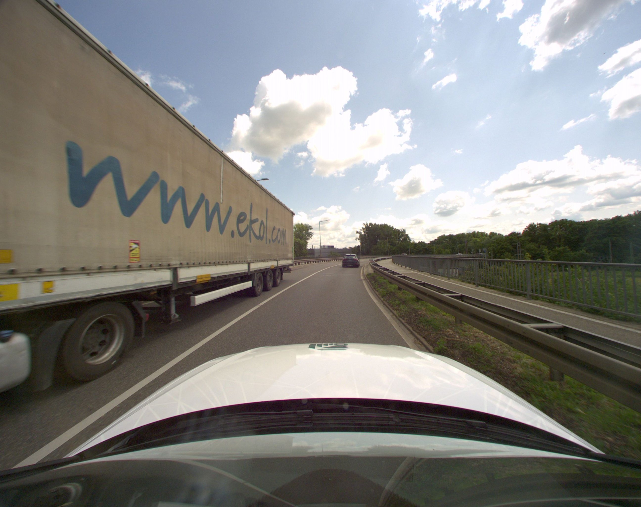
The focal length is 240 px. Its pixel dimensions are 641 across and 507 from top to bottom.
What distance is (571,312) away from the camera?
482 cm

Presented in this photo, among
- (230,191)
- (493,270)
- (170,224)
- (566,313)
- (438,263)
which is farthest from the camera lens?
(438,263)

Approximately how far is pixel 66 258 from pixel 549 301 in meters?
8.91

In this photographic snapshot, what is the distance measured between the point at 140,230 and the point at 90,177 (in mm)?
882

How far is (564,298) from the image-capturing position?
5.23m

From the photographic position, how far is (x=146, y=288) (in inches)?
142

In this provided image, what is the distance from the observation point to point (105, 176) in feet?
10.0

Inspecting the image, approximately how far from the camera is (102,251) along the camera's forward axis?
2963 mm

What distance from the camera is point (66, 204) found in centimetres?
261

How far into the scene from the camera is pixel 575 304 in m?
5.08

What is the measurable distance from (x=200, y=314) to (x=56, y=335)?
3010mm

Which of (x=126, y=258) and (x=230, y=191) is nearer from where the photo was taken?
(x=126, y=258)

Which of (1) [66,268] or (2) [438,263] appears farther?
(2) [438,263]

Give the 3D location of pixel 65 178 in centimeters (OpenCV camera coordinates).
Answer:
(-282, -78, 261)

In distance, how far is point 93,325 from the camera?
286cm

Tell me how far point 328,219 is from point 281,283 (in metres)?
39.9

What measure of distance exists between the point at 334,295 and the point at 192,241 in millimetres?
5531

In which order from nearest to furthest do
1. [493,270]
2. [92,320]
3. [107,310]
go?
[92,320] → [107,310] → [493,270]

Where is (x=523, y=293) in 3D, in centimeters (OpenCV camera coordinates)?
(557, 114, 673)

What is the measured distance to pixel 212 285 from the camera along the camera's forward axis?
5456 mm

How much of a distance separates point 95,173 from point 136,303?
1.80 meters

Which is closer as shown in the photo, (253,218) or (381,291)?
(253,218)

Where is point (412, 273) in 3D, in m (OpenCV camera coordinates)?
(5.10, 1.26, 14.03)
